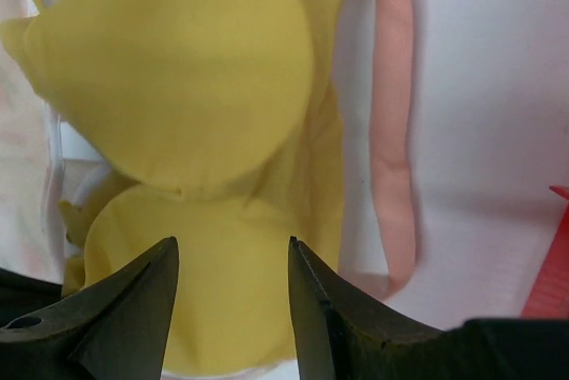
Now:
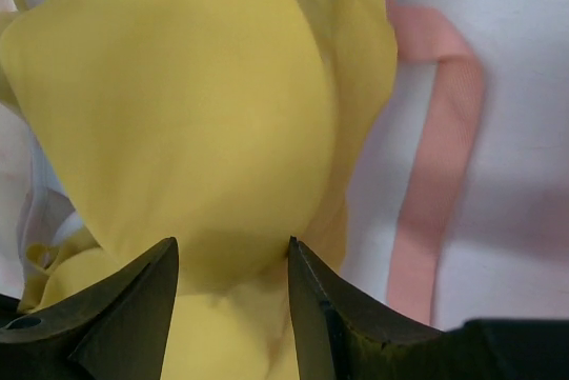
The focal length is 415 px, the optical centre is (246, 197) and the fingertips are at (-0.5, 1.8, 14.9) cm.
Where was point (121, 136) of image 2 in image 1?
[135, 109]
